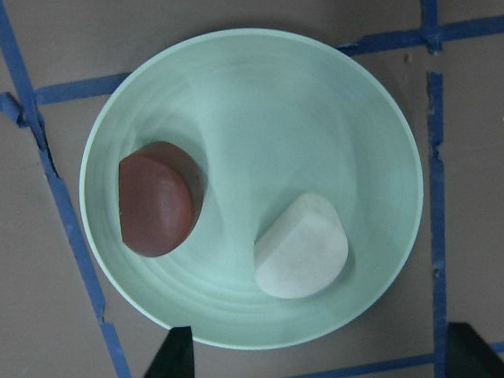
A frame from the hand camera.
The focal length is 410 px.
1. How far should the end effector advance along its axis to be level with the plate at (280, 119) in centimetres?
9.6 cm
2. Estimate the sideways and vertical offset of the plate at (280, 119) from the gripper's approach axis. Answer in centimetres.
left by 1.5 cm, up by 8.8 cm
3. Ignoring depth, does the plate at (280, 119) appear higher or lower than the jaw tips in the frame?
higher
